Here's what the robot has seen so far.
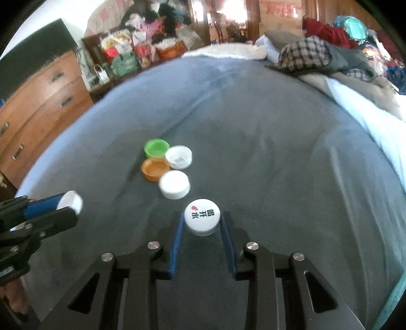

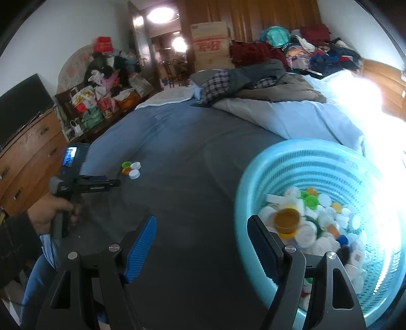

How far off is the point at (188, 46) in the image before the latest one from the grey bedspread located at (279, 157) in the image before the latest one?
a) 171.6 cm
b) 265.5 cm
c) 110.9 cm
a

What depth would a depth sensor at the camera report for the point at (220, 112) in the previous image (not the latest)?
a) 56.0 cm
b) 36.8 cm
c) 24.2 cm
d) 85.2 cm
c

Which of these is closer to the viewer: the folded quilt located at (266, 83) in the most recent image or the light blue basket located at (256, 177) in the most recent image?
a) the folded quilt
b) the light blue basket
b

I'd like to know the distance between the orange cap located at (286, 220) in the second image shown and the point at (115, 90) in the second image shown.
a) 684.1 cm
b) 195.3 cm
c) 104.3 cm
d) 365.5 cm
b

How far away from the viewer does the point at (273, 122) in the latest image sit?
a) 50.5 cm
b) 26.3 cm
a

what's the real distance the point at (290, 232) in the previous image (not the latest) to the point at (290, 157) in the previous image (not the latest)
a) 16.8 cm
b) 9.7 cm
b

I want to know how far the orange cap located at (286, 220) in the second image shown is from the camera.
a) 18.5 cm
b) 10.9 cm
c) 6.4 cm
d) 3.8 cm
a

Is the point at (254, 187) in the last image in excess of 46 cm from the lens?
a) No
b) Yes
a

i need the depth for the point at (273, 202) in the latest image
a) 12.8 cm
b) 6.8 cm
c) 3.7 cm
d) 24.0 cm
d

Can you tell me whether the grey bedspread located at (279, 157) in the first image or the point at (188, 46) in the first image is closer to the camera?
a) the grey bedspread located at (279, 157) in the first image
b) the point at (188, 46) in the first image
a

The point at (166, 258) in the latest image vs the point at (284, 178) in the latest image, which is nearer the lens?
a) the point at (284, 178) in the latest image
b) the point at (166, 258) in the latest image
b

